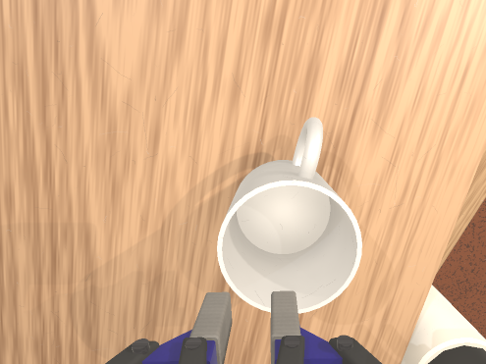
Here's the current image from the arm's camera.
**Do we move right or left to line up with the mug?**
right

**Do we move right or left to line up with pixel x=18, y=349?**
left

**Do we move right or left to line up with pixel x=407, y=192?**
right

